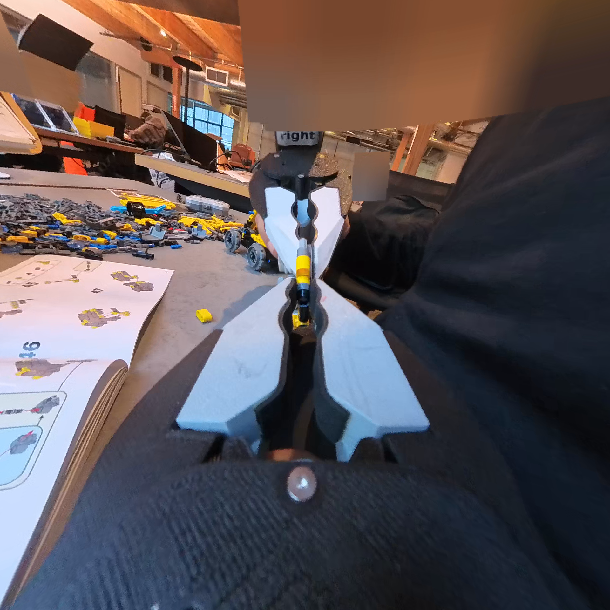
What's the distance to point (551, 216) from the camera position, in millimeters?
142 mm.
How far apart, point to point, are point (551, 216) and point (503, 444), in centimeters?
12.5 cm.
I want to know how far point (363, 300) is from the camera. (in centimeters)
41.7 cm.
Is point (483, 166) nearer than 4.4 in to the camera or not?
No.
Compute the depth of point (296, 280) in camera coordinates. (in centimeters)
13.3 cm.
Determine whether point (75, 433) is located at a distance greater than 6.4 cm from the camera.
Yes.
